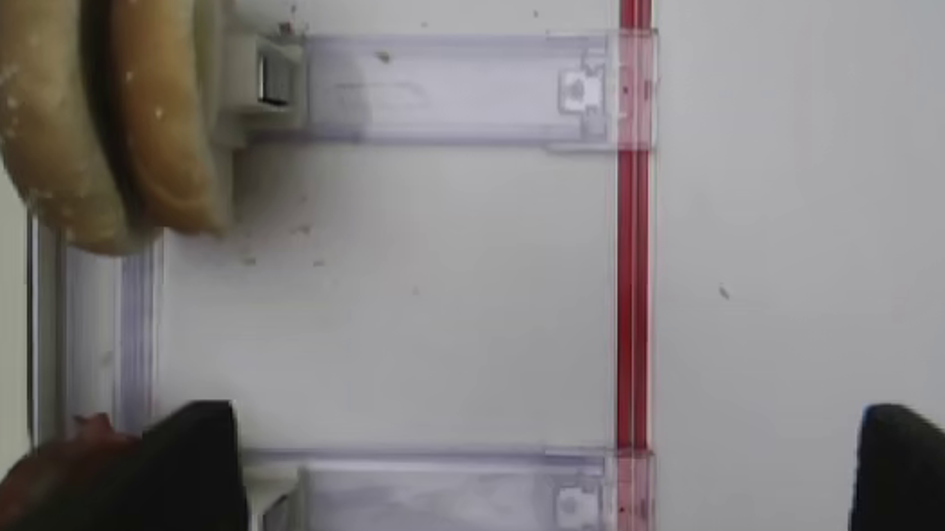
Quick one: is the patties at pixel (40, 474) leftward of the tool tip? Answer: Yes
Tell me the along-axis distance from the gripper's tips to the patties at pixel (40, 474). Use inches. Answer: About 3.8 in
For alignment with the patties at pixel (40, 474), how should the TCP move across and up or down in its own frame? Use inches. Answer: 5.3 in left, 2.9 in down
